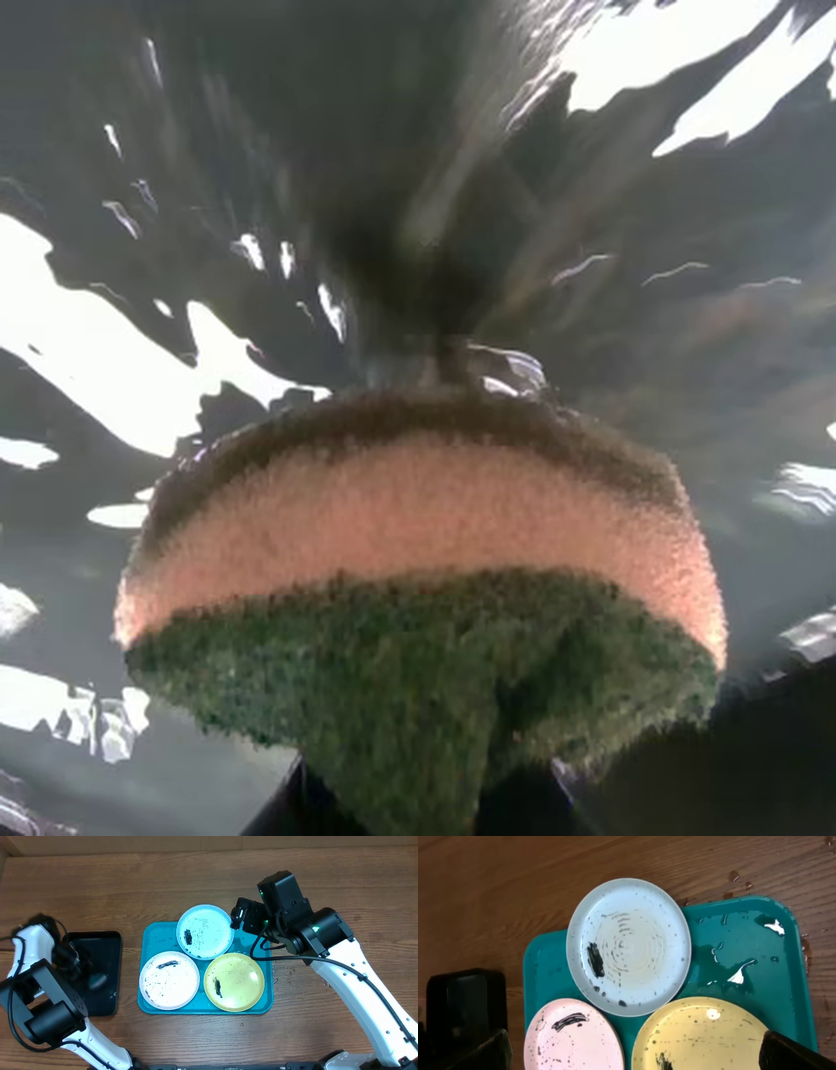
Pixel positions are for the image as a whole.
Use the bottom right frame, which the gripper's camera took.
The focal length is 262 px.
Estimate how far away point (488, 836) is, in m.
0.553
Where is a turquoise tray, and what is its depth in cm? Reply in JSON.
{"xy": [765, 958], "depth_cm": 30.3}
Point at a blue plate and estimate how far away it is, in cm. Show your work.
Pixel: (630, 946)
Edges: (628, 879), (628, 1016)
Apparent size = 1016 - 879 = 137 px
Physical size: about 18.7 cm
Distance = focal length * physical size / apparent size = 262 * 18.7 / 137 = 35.8 cm
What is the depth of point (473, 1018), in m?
0.518
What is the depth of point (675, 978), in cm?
33.7
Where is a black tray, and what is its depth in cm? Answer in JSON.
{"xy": [464, 998], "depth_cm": 53.4}
